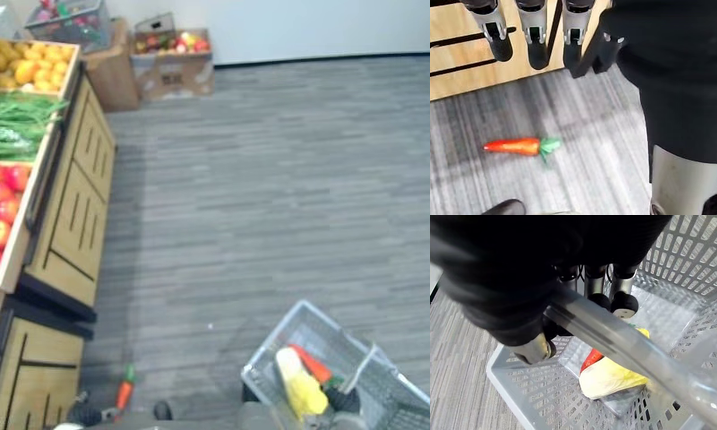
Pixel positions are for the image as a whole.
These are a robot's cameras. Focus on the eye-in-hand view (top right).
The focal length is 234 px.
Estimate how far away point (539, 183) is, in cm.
59.5
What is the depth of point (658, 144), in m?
0.08
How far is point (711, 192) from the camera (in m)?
0.08
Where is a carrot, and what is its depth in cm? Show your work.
Pixel: (514, 148)
Endpoints: (483, 144), (557, 147)
Size in the image = √((557 − 483)² + (147 − 144)²) = 74 px
Physical size ≈ 19.2 cm
Distance = focal length × physical size / size in the image = 234 × 19.2 / 74 = 60.7 cm
